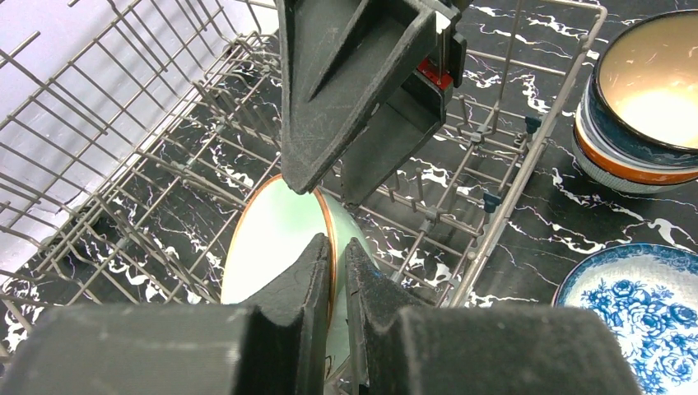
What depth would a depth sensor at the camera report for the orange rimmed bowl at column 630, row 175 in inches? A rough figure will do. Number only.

12

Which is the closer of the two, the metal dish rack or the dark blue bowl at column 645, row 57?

dark blue bowl

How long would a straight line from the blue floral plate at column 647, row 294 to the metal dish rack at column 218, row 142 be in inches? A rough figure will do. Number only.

20

